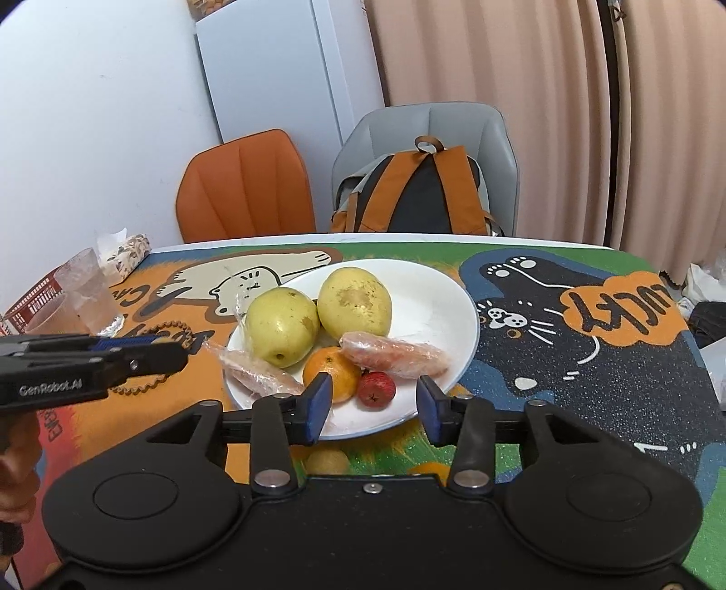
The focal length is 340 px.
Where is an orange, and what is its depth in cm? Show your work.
Position in the image: (329, 359)
Edge pixels: (309, 358), (356, 387)
Span in pixels = sqrt((356 - 309)**2 + (387 - 358)**2) = 55 px
Actual span ~ 4.0 cm
Distance from the camera = focal length * actual span / span in pixels = 340 * 4.0 / 55 = 24.7 cm
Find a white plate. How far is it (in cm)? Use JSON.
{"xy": [434, 312], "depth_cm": 28.7}
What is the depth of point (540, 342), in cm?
26.3
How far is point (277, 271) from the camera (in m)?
0.448
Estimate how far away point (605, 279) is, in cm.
31.3
